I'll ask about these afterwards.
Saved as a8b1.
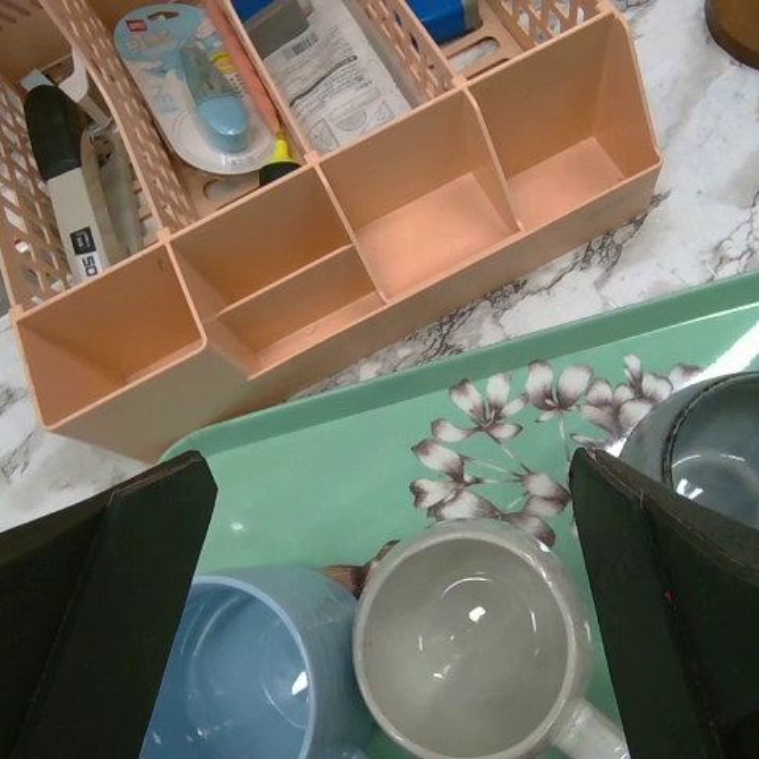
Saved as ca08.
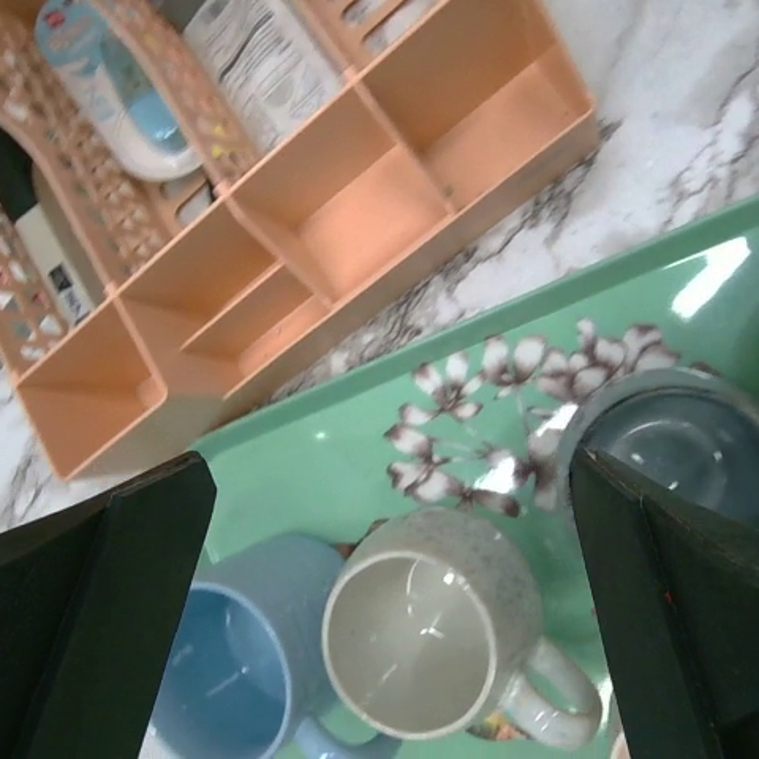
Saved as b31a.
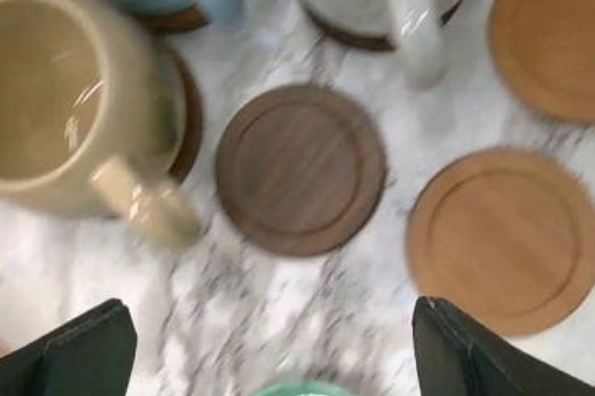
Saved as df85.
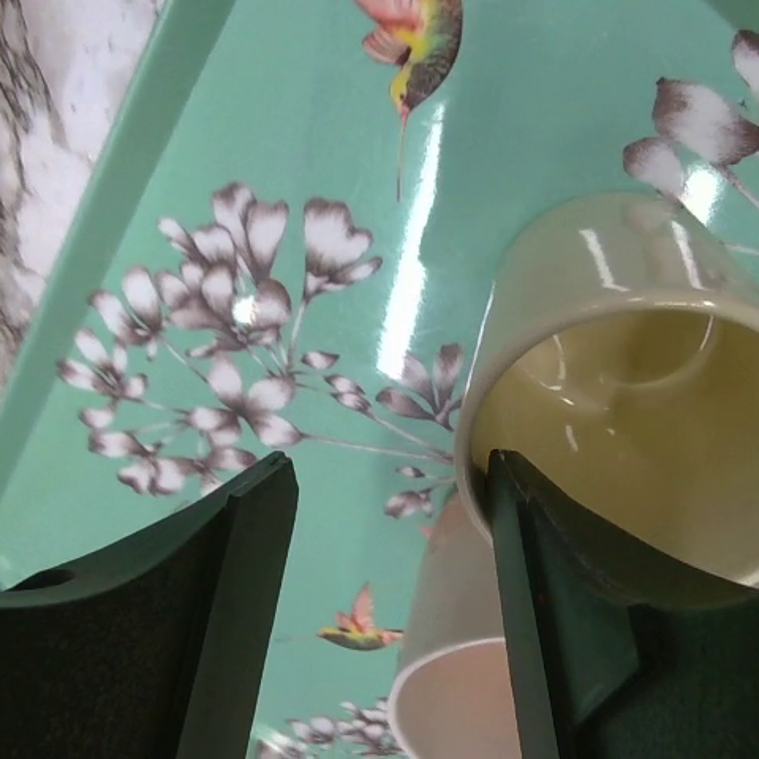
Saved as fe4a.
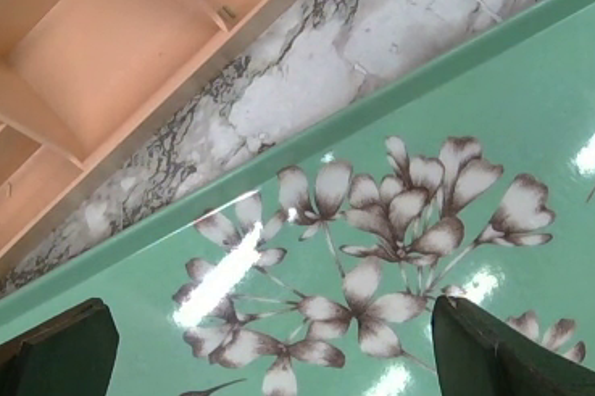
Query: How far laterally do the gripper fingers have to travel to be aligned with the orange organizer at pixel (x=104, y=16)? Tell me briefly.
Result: Estimate: 7.3 cm left.
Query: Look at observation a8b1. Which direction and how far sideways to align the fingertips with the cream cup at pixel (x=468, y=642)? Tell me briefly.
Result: Estimate: 3.0 cm right.
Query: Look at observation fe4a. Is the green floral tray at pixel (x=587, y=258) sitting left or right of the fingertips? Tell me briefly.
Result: right
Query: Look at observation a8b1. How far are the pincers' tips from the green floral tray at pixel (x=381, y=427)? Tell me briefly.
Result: My estimate: 18.7 cm.
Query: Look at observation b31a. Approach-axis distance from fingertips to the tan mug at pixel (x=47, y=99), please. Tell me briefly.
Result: 17.9 cm or so.
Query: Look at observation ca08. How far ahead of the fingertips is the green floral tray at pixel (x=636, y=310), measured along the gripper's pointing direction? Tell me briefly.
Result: 14.8 cm forward.
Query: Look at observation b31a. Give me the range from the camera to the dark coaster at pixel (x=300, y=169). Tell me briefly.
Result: 32.4 cm, roughly.
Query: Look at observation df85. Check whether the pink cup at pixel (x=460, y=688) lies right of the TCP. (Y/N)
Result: Y
